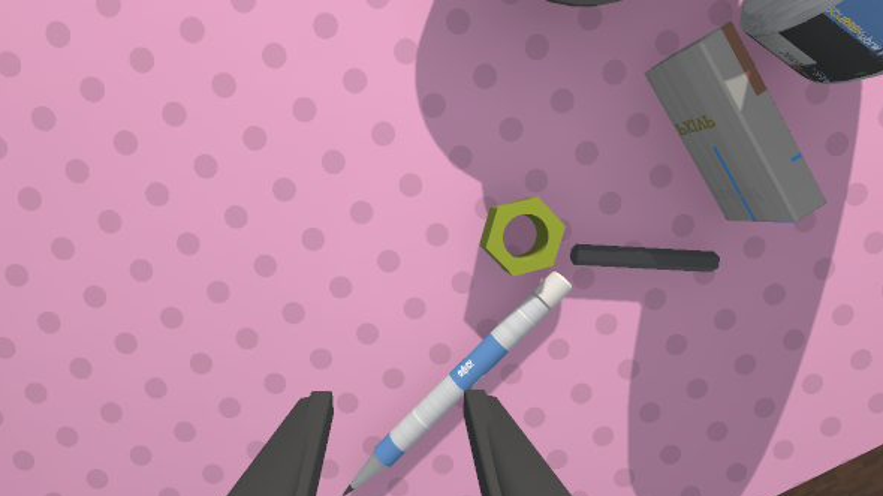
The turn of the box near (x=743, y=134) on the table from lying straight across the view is 56°.
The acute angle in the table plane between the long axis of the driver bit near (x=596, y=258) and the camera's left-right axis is 4°.
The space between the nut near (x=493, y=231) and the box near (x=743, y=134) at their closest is 5.8 centimeters.
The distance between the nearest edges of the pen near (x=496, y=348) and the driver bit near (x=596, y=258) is 0.7 centimeters.
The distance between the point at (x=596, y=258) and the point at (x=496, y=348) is 5.1 centimeters.
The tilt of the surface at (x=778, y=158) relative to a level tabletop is 0°.
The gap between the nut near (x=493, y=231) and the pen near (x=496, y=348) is 0.5 centimeters.
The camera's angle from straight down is 8°.
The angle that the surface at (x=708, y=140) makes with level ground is 90°.
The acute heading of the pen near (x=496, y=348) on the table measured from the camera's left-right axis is 45°.
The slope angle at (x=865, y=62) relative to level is 86°.
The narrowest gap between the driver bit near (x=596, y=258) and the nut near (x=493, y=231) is 1.0 centimeters.
